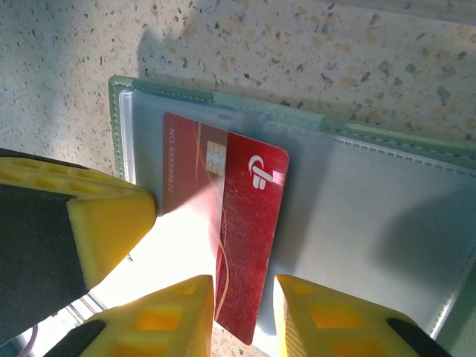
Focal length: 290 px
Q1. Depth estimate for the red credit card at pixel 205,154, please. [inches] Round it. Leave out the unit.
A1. 4

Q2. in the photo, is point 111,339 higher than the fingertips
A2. no

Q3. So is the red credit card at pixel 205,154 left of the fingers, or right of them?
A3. left

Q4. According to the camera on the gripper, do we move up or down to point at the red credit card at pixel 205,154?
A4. up

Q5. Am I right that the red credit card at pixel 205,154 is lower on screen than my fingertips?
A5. no

